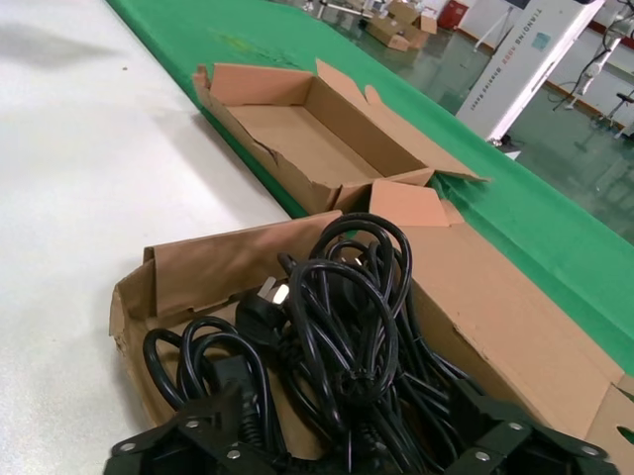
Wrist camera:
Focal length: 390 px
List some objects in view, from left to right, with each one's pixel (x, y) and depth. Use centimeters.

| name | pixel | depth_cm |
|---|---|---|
| open cardboard box | [324, 141] | 54.4 |
| open cardboard box | [402, 28] | 470.0 |
| open cardboard box | [475, 308] | 36.9 |
| white equipment cabinet | [545, 31] | 205.1 |
| green cloth | [583, 266] | 55.9 |

